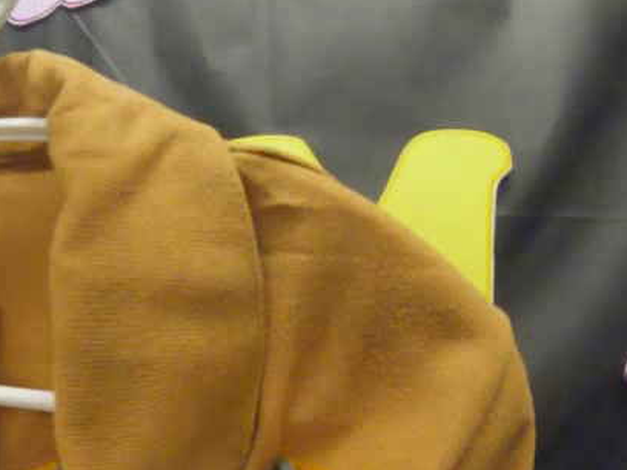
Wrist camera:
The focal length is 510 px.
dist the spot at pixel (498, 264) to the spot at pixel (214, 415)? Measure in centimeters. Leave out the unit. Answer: 49.3
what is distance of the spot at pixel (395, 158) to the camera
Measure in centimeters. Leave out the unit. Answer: 55.7
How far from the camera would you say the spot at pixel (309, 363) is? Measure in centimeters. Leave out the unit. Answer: 12.3
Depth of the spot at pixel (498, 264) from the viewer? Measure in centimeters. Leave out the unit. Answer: 53.7
